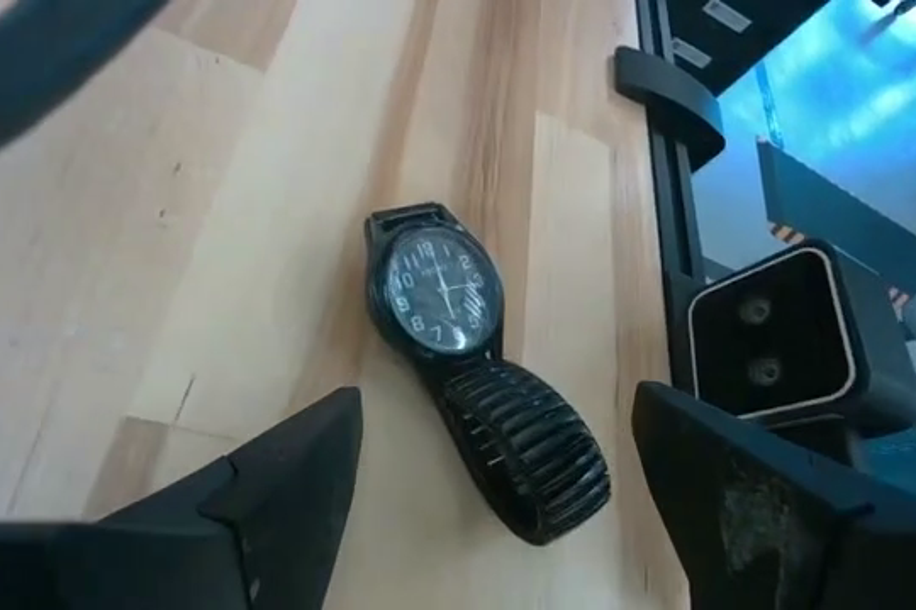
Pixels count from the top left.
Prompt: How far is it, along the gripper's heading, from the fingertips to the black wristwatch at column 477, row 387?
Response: The gripper's remaining advance to be level with the black wristwatch at column 477, row 387 is 1.3 cm.

